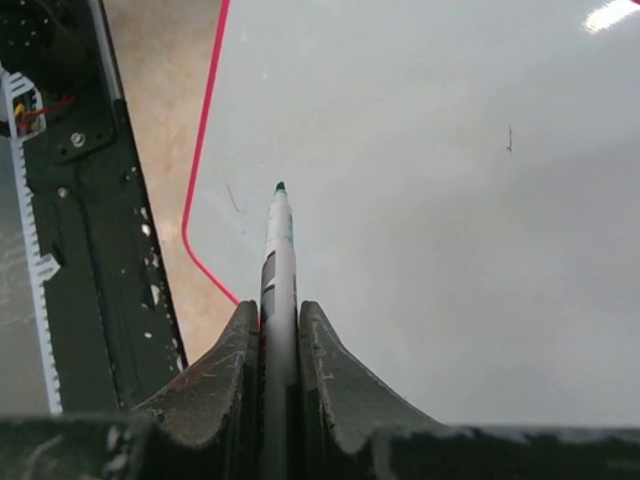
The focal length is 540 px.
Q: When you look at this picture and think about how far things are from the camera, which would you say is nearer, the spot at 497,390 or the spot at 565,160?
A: spot at 565,160
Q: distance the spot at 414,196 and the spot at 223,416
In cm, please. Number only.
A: 21.8
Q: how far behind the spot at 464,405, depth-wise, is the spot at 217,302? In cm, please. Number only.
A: 15.6
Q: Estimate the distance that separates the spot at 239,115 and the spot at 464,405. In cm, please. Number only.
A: 22.0
